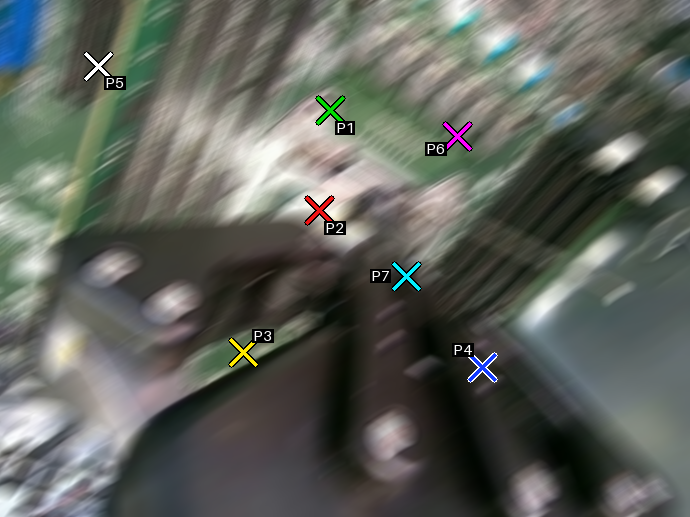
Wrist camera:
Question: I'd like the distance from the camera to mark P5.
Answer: 12.8 centimetres.

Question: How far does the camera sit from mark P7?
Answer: 12.8 centimetres.

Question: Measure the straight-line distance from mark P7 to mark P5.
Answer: 11.3 centimetres.

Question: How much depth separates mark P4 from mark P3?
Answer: 10.8 centimetres.

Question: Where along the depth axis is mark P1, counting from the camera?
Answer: 14.1 centimetres.

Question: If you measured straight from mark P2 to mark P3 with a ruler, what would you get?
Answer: 8.7 centimetres.

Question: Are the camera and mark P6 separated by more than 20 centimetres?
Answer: No.

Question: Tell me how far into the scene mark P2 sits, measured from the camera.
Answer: 15.4 centimetres.

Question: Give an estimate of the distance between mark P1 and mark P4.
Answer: 9.4 centimetres.

